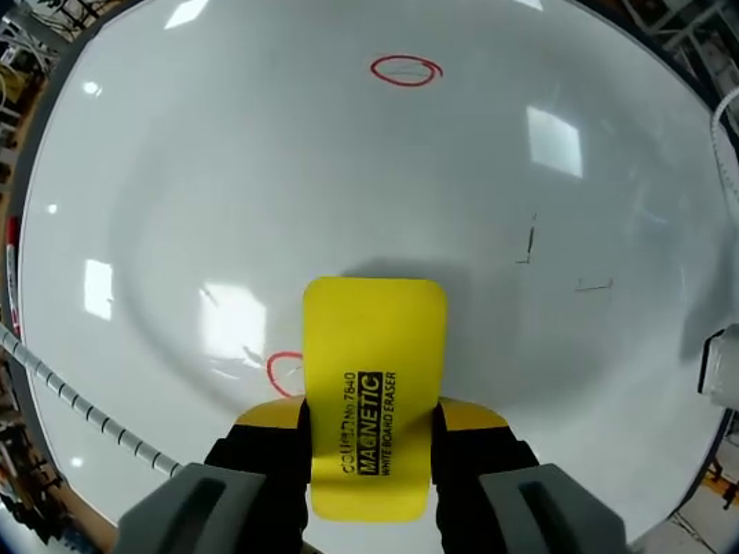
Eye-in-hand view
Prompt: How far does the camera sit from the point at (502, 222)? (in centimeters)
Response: About 12.0 centimeters.

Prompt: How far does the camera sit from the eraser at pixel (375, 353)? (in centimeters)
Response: About 8.9 centimeters.

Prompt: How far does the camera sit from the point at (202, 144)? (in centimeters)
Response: About 12.3 centimeters.

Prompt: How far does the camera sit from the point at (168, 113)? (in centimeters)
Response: About 12.3 centimeters.

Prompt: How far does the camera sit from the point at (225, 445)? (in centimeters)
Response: About 6.4 centimeters.

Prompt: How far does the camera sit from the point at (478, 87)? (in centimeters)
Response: About 12.0 centimeters.

